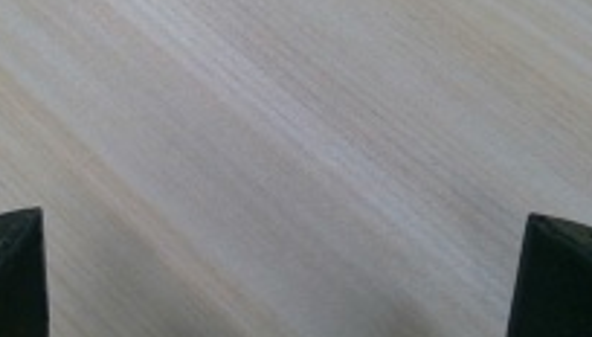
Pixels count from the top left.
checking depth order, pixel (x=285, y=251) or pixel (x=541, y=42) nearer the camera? Pixel (x=285, y=251)
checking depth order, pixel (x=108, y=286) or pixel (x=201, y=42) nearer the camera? Pixel (x=108, y=286)
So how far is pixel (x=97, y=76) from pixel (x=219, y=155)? 0.033 m
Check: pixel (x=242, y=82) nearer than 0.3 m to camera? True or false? True
